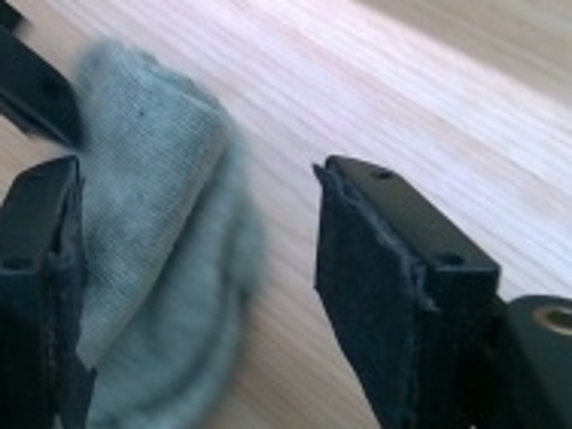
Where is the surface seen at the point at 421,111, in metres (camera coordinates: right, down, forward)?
(0.030, -0.024, 0.159)

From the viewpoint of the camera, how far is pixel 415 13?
16.7cm

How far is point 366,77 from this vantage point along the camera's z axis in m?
0.161

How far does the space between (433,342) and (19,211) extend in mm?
49

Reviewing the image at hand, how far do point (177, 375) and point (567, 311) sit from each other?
0.080 m

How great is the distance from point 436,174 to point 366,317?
0.233 feet

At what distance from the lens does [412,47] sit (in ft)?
0.539

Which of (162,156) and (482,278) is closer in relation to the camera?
(482,278)

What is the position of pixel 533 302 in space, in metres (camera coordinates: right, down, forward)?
(0.026, 0.009, 0.078)

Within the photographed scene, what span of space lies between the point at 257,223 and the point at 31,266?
8.6 cm

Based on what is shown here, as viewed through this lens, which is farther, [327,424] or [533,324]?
[327,424]

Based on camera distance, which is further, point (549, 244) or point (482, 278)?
point (549, 244)

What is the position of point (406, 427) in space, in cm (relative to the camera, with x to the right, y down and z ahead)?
(1.3, 2.4, 8.2)

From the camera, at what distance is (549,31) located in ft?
0.546

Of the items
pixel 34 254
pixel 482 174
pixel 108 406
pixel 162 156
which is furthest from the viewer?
pixel 482 174

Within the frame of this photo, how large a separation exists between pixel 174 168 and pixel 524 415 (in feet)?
0.208

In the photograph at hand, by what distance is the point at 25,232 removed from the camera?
0.235 ft

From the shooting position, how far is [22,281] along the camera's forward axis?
0.064 metres

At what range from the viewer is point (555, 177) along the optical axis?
154 mm

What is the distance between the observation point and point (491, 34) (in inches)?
6.52

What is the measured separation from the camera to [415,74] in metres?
0.162

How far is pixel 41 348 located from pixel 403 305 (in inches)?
1.57

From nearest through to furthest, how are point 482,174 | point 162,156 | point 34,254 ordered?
point 34,254 < point 162,156 < point 482,174
